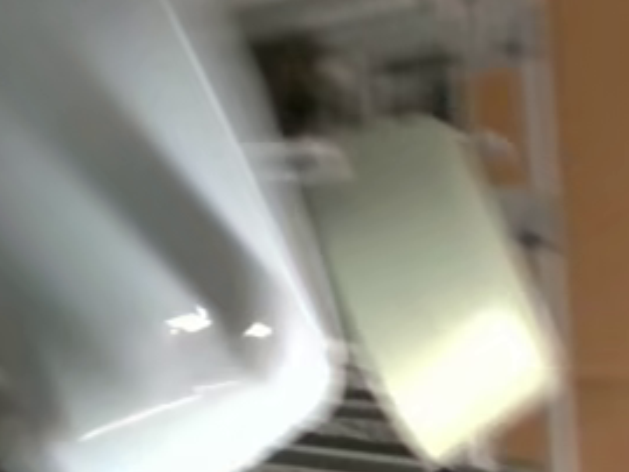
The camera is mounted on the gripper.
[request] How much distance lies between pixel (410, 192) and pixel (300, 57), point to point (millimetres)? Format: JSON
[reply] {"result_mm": 151}
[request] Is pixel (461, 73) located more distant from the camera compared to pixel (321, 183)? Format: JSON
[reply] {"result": true}
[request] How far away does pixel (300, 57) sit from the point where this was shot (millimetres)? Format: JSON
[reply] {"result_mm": 354}
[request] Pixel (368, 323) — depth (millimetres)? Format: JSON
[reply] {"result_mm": 214}
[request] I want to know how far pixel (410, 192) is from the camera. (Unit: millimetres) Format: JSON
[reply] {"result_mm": 226}
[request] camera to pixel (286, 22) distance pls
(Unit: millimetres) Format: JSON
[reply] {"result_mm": 345}
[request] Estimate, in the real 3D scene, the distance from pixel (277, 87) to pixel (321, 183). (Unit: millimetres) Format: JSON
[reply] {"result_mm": 124}
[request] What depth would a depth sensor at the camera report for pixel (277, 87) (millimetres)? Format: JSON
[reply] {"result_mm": 338}
